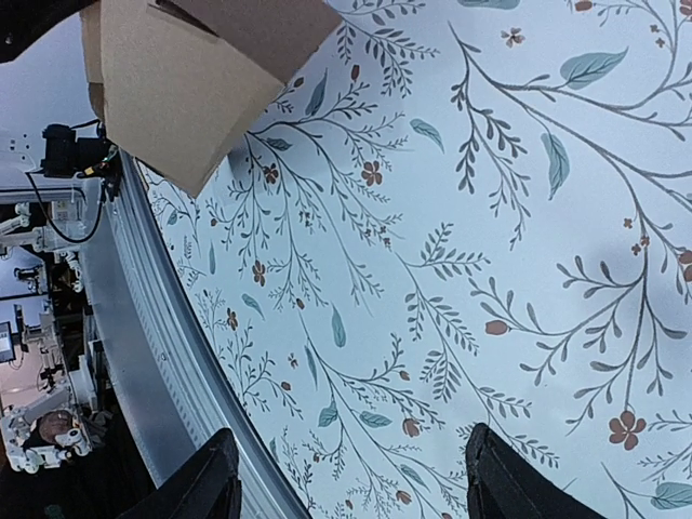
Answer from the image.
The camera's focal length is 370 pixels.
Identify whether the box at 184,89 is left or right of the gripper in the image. left
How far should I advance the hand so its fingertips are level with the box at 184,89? approx. 102 millimetres
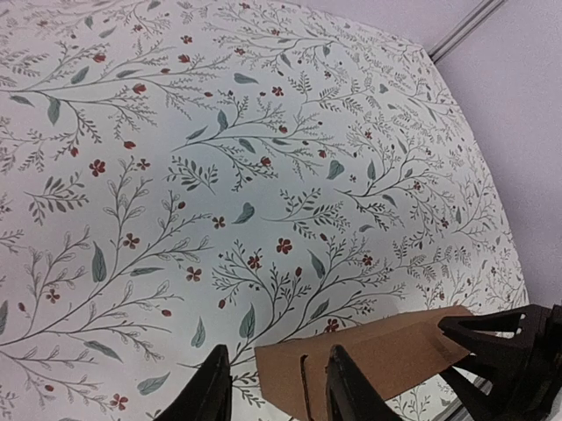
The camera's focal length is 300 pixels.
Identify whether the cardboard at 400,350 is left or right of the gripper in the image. right
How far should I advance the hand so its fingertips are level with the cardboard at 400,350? approx. 57 millimetres
